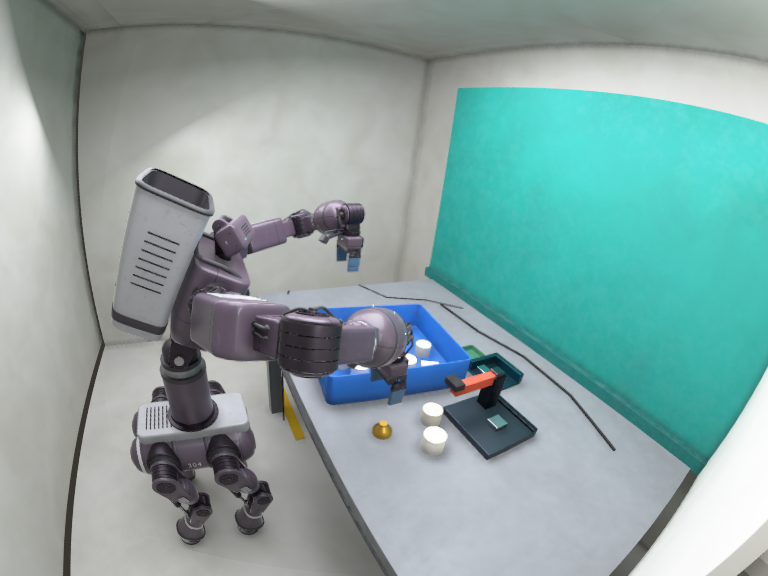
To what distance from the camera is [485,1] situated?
3.999 ft

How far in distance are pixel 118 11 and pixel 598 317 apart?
2.889 m

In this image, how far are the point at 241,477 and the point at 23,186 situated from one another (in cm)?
161.4

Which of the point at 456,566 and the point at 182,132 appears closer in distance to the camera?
the point at 456,566

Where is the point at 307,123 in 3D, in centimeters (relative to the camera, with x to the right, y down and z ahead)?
(-53.8, -115.8, 235.3)

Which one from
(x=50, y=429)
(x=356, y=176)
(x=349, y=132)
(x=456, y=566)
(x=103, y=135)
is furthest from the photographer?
(x=356, y=176)

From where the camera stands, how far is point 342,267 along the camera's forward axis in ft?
9.754

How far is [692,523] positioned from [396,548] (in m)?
0.654

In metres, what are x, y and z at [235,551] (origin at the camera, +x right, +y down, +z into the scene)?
(-0.627, 1.112, 1.169)

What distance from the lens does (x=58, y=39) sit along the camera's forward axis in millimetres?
1056

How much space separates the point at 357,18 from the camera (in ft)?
5.586

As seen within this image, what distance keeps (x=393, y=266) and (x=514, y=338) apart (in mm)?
1686

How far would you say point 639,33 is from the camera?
101.6cm

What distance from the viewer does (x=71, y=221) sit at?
1.718 m

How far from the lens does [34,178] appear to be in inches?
45.16

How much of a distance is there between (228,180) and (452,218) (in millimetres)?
1516

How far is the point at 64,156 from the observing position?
1507 millimetres

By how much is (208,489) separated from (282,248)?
1.768m

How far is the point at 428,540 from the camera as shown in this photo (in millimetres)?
705

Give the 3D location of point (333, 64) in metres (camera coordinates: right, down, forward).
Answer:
(-0.358, -1.586, 2.239)

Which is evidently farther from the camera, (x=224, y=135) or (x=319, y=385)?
(x=224, y=135)

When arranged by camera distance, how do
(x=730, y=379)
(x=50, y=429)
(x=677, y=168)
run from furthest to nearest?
(x=50, y=429) > (x=677, y=168) > (x=730, y=379)

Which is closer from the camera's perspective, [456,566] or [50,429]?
[456,566]
